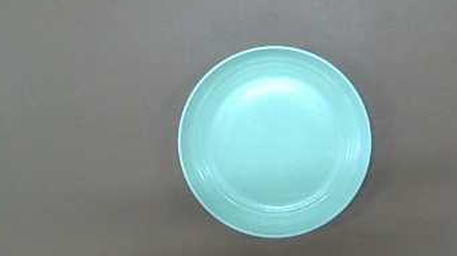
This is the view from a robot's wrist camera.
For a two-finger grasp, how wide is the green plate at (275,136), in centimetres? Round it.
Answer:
Roughly 20 cm
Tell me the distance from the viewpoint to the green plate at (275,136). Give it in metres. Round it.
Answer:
Roughly 0.54 m
